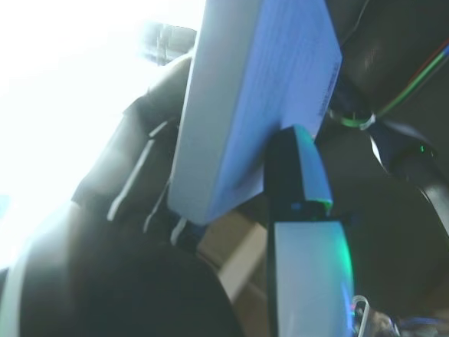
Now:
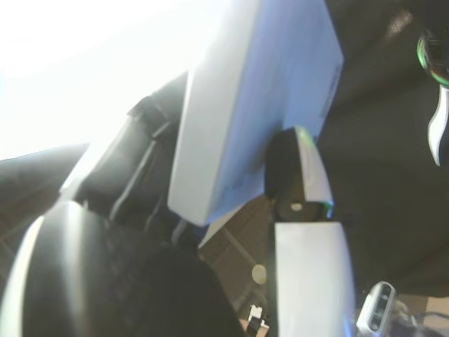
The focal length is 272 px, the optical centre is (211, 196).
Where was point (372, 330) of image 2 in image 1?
out of view
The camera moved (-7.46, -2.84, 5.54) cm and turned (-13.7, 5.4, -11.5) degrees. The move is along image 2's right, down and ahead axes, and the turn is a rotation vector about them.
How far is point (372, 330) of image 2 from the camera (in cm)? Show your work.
Match in image 1: out of view, so can't triangulate
Estimated depth: about 27.4 cm
